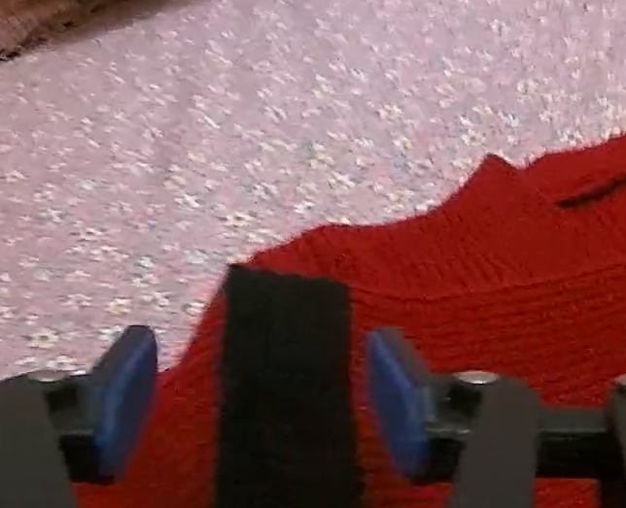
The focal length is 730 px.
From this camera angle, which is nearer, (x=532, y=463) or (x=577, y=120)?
(x=532, y=463)

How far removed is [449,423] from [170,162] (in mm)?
279

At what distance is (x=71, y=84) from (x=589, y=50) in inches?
12.65

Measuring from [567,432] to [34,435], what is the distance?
0.07 meters

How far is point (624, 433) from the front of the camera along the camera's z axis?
0.290 ft

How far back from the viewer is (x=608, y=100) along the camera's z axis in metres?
0.33

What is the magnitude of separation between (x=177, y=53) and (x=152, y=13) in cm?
8.4

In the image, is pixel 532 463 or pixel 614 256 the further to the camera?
pixel 614 256

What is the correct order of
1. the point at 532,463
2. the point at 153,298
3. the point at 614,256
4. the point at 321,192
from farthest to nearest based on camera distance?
the point at 321,192 → the point at 153,298 → the point at 614,256 → the point at 532,463

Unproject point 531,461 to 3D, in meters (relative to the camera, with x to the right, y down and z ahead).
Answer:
(0.026, 0.025, 0.083)

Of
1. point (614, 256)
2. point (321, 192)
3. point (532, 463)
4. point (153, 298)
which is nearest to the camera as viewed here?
point (532, 463)

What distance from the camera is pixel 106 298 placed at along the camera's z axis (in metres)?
0.28

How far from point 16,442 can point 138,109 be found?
0.35 metres

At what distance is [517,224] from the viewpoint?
256 mm

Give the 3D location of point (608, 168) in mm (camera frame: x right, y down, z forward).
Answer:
(118, -32, 273)

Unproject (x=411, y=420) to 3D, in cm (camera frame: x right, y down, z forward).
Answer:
(1.5, 2.5, 10.7)

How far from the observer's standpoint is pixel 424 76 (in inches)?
14.93

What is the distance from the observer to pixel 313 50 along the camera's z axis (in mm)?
419

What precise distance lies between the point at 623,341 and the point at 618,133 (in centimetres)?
13.6

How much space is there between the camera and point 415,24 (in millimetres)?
419

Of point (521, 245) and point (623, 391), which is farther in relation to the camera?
point (521, 245)

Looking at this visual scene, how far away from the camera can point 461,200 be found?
0.27 m

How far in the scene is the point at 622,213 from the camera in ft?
0.84
